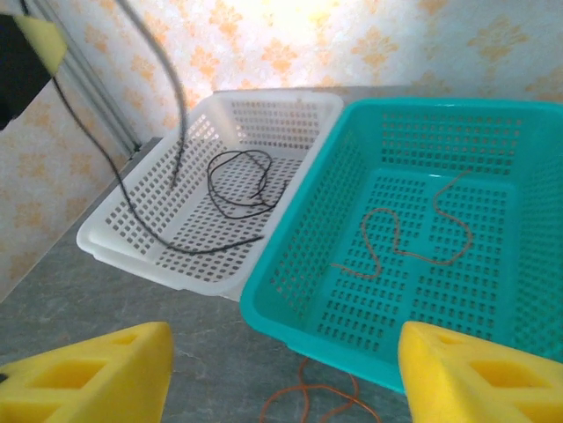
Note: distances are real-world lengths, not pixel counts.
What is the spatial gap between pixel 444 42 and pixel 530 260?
0.273 meters

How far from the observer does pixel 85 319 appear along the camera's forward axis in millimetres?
479

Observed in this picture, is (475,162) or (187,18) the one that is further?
(187,18)

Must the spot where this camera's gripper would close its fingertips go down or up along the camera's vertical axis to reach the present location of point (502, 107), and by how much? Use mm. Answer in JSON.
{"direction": "up", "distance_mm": 154}

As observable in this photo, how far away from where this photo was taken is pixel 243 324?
0.413 metres

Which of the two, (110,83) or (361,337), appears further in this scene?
(110,83)

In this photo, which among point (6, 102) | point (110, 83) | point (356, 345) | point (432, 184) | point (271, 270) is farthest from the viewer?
point (110, 83)

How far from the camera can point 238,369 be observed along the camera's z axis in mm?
379

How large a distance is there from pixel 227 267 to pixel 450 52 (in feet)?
1.310

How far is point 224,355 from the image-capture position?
394 mm

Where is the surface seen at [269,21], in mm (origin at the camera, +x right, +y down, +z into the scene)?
(-22, -264, 483)

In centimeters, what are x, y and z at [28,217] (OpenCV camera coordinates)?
(-48.1, 1.6, 63.8)

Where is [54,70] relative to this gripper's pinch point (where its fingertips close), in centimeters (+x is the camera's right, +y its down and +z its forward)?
(-14.7, -12.3, 12.4)

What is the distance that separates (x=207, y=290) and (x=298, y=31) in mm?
371

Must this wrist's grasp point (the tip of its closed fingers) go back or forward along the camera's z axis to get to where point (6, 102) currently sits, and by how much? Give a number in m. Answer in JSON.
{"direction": "forward", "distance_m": 0.103}

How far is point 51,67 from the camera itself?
21.5 cm

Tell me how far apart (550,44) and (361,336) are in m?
0.388

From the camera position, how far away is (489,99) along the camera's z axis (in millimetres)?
416

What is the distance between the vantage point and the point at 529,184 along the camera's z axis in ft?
1.327

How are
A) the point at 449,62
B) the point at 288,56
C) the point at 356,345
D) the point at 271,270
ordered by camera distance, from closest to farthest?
the point at 271,270 < the point at 356,345 < the point at 449,62 < the point at 288,56

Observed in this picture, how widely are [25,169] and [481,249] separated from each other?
751 mm

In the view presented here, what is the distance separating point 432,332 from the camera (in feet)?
0.269

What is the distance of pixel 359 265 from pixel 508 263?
6.41 inches

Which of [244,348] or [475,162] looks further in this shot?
[475,162]

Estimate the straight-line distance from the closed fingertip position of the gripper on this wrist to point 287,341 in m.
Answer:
0.198

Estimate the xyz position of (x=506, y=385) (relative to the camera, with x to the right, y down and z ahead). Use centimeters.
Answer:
(4.6, 3.7, 7.1)

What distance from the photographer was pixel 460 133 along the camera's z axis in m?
0.441
